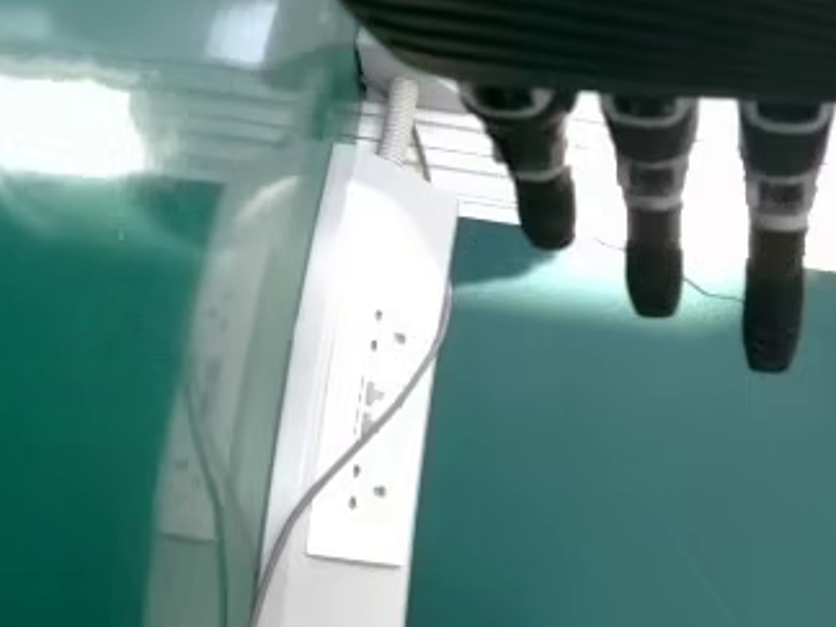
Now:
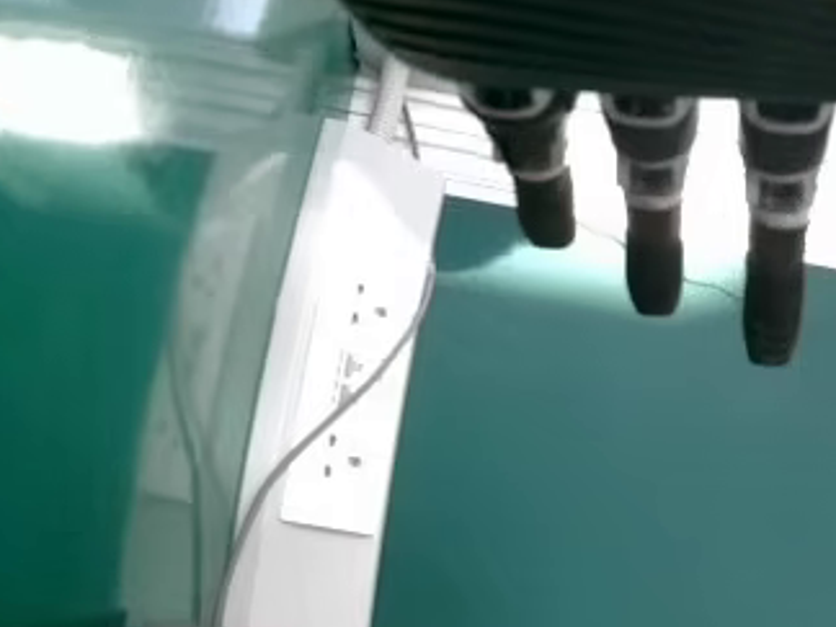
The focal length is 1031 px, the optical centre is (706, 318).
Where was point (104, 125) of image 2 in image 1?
[110, 159]
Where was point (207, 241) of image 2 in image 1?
[220, 272]
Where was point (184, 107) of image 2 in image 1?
[191, 138]
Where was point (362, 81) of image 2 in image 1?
[370, 105]
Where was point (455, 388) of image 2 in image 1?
[477, 412]
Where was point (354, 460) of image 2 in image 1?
[379, 490]
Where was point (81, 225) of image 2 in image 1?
[94, 259]
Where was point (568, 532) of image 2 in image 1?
[599, 554]
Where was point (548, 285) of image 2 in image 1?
[564, 303]
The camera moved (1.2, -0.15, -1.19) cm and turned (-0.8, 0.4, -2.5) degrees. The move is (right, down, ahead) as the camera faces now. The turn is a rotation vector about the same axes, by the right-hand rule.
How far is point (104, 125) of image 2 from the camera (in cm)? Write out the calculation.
Same point in image 1: (110, 159)
Lens distortion: too large to triangulate
Depth by eye ≈ 35.8 cm
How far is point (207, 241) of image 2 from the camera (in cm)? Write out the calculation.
Same point in image 1: (220, 272)
Lens distortion: too large to triangulate
Depth by eye ≈ 50.9 cm
